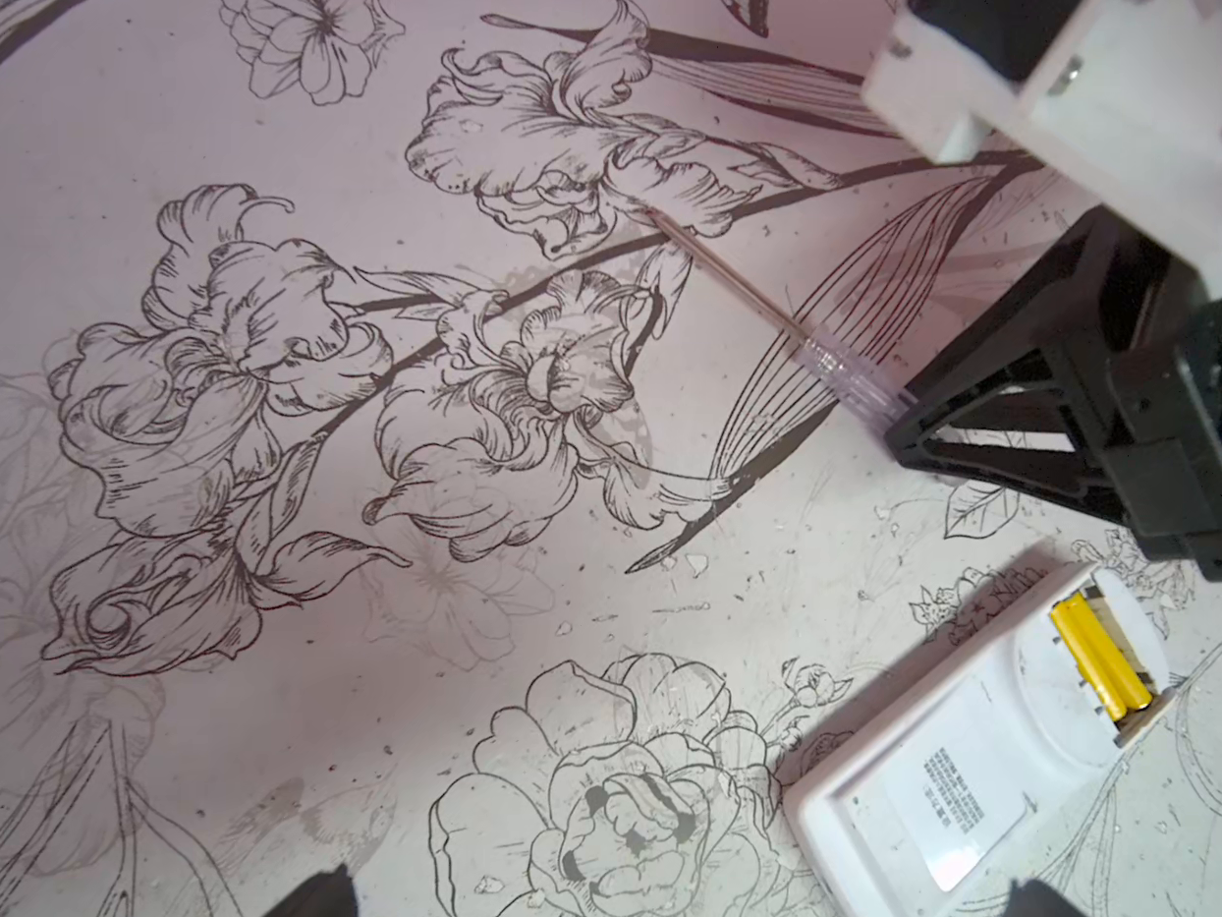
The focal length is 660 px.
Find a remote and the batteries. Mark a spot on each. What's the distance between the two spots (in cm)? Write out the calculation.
Remote: at (943, 781), depth ≈ 20.9 cm
Batteries: at (1100, 660), depth ≈ 23.3 cm
Difference across the image ≈ 7.3 cm
Depth difference = 23.3 − 20.9 = 2.4 cm
Total distance = √(difference across the image² + depth difference²) = √(7.3² + 2.4²) = 7.7 cm
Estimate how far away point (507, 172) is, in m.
0.232
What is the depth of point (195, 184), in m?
0.208
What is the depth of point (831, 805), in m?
0.199
